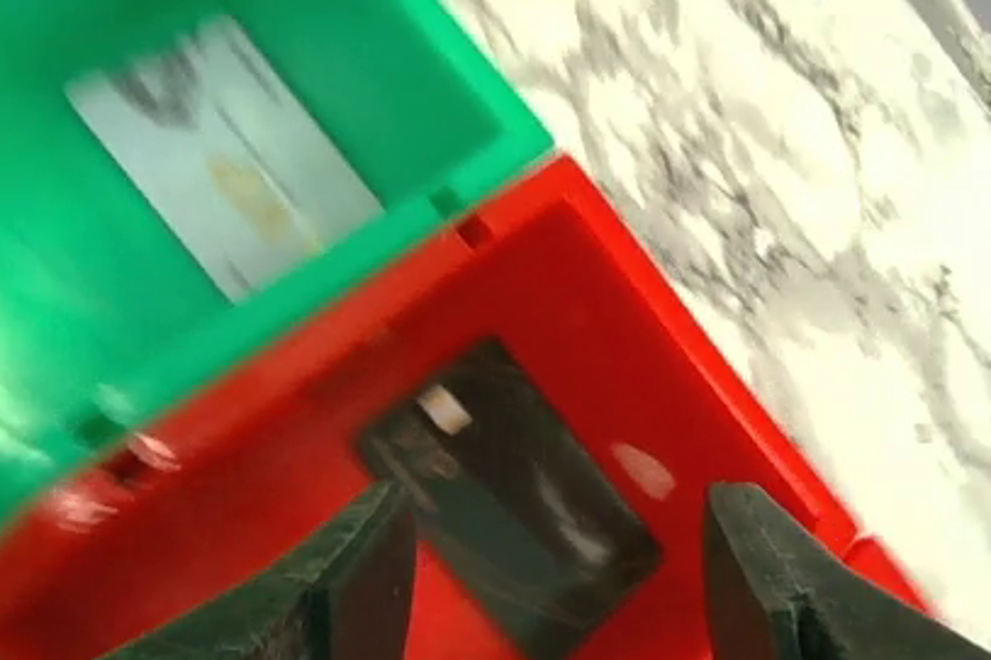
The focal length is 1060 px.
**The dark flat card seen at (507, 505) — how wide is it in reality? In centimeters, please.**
5.1

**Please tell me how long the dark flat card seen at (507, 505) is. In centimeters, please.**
8.2

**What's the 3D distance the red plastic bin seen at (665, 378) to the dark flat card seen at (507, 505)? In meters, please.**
0.066

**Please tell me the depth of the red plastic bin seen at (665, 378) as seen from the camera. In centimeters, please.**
25.8

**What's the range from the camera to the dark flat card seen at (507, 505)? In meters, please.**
0.294

